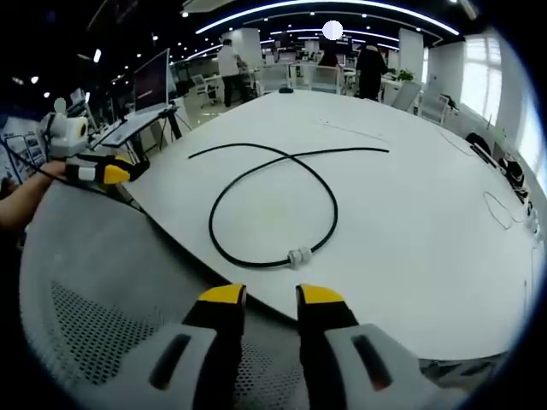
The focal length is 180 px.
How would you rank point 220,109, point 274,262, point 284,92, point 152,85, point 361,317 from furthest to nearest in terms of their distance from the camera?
point 220,109, point 284,92, point 152,85, point 274,262, point 361,317

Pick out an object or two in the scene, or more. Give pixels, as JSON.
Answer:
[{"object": "grey mesh chair seat", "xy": [103, 342]}, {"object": "cable gland", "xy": [298, 257]}]

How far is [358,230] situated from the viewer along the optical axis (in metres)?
0.275

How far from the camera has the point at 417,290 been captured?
185 mm

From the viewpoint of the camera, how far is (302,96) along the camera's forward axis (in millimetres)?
918

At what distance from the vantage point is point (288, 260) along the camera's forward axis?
246 mm

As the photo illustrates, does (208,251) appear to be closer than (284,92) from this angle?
Yes

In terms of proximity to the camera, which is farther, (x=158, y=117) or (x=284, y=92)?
(x=284, y=92)

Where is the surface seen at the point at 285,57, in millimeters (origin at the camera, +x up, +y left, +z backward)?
(3010, -230, -2702)

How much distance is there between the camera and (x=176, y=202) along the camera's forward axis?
0.364 m

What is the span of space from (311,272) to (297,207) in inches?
4.90

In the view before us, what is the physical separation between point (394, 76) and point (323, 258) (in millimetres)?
3849

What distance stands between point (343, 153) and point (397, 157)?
0.575ft

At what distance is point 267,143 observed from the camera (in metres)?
0.502

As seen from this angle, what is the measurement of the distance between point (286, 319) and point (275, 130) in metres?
0.545

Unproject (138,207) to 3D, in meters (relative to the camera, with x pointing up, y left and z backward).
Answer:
(-0.002, 0.370, -0.393)

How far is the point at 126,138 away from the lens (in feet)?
1.314

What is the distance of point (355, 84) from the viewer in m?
2.278
